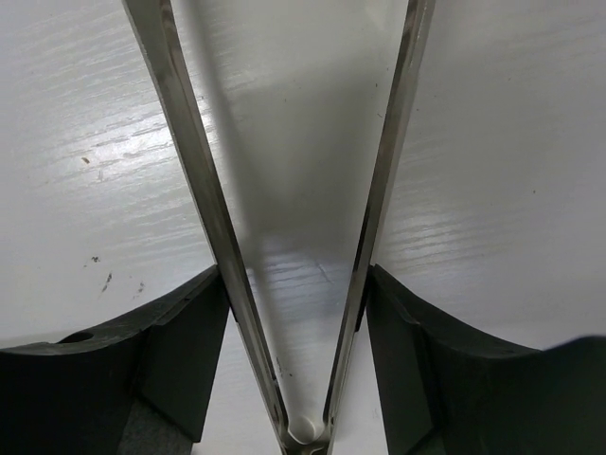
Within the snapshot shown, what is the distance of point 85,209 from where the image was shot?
0.470ft

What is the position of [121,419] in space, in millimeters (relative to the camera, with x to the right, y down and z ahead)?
(-35, 36, 69)

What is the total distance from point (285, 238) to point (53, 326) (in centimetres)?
11.8

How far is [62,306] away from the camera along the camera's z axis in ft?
0.536

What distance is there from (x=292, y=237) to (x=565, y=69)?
0.352 feet

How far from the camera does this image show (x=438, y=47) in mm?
116

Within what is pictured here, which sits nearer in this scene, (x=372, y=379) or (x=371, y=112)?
(x=371, y=112)

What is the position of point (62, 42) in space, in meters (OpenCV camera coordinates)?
(-0.081, -0.059, 0.119)

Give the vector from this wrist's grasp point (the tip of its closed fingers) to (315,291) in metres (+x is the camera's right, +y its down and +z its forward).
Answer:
(0.008, 0.009, 0.005)

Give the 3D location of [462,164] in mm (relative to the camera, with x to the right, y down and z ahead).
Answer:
(53, -21, 130)

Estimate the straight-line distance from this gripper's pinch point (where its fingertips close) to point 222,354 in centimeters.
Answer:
5.8

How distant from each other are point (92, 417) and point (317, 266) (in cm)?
9.8

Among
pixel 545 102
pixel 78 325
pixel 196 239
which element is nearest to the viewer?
pixel 545 102

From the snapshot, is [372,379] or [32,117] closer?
[32,117]

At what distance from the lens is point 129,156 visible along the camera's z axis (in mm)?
134

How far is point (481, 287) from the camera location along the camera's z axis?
0.493ft

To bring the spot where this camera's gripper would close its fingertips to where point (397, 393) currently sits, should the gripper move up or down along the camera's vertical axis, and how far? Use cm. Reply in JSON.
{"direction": "down", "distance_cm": 2.4}

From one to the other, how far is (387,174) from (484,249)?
0.049 metres

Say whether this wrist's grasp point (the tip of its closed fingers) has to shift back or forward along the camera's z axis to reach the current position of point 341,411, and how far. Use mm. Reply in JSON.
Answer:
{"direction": "forward", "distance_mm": 34}

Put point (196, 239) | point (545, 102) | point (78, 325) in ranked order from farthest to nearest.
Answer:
point (78, 325)
point (196, 239)
point (545, 102)

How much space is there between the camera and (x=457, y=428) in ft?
0.199

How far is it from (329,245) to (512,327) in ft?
0.287

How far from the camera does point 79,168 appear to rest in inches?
5.38

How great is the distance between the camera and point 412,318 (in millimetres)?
89

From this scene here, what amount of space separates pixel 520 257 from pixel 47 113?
0.598ft

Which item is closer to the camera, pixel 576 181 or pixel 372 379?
pixel 576 181

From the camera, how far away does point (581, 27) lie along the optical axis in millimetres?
112
